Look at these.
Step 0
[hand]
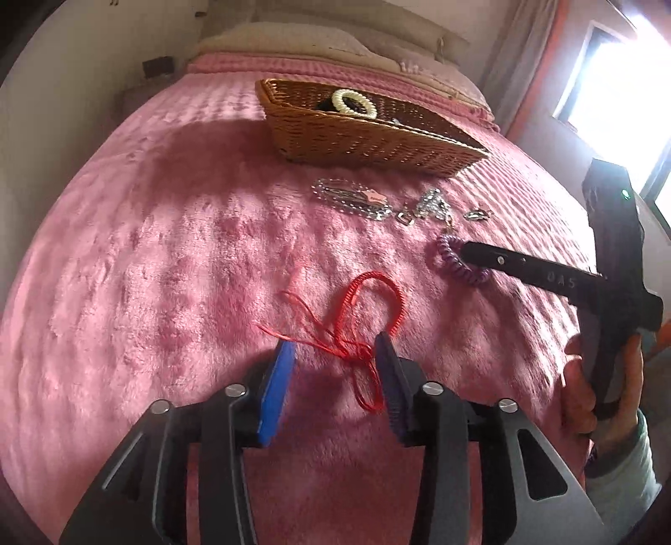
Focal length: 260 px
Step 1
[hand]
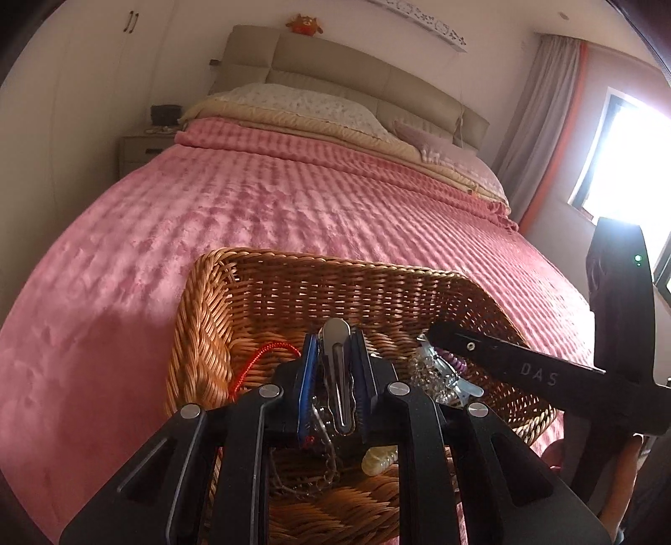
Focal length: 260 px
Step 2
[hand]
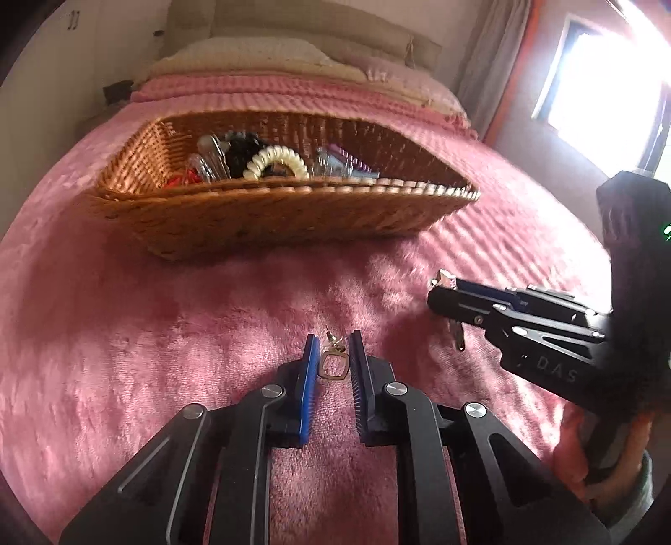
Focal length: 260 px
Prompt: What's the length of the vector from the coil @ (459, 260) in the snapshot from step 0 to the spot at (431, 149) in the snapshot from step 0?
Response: 13.7 cm.

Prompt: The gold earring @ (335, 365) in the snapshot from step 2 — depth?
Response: 12.8 cm.

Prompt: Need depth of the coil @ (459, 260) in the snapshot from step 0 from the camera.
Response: 18.9 cm.

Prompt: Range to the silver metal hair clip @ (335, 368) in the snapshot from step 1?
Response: 11.1 cm.

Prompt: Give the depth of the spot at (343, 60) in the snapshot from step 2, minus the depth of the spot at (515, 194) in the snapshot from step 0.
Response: 60.5 cm.

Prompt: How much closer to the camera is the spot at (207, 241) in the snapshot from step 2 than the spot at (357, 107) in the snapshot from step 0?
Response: 11.6 cm.

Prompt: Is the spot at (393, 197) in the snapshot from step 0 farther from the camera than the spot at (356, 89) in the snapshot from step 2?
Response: Nope.

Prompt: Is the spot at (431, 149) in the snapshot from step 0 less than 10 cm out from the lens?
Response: Nope.

